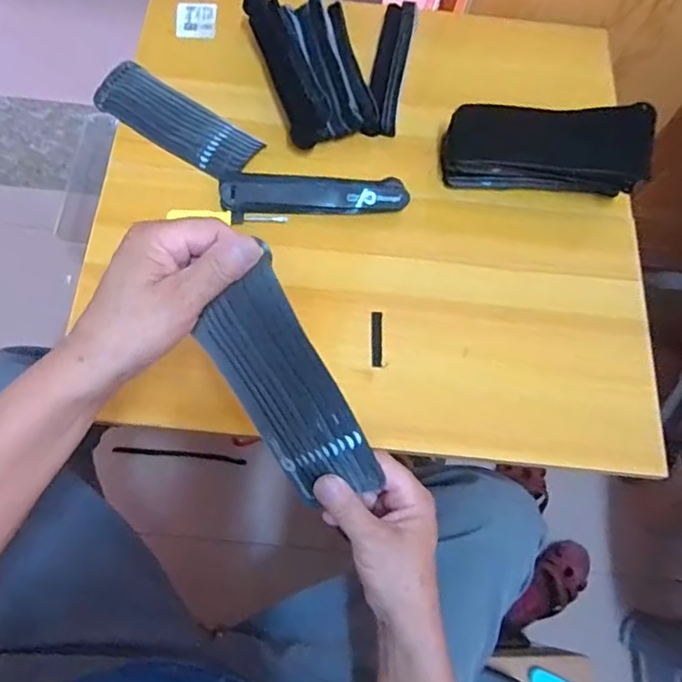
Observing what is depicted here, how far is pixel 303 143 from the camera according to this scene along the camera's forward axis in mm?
642

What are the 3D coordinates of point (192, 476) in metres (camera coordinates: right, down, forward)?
(-0.266, 0.241, 0.931)

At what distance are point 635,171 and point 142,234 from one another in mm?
530

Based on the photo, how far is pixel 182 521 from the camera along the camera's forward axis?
3.018 feet

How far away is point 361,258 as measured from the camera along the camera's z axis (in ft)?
1.970

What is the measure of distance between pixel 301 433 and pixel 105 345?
15.2 centimetres

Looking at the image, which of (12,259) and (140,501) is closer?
(140,501)

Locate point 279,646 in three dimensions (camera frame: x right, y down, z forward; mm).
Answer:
(-61, 302, 511)

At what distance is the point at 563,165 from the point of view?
644 millimetres

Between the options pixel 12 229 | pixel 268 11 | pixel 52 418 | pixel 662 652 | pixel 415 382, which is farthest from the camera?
pixel 12 229

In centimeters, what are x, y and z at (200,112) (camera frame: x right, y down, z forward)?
(-16.5, -26.4, 64.3)

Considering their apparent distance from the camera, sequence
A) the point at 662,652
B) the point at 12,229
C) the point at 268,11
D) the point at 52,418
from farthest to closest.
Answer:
the point at 12,229 → the point at 662,652 → the point at 268,11 → the point at 52,418

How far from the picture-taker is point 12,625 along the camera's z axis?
0.433 meters

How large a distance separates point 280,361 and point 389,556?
0.507 ft

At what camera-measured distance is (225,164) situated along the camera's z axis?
2.017 ft

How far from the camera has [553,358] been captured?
0.575 m

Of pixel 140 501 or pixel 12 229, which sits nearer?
pixel 140 501

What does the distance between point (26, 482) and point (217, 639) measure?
0.307 m

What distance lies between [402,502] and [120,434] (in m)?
0.704

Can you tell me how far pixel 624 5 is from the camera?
787 mm

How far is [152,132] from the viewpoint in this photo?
617mm

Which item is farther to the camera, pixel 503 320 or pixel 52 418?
pixel 503 320

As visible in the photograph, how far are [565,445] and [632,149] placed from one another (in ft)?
1.053
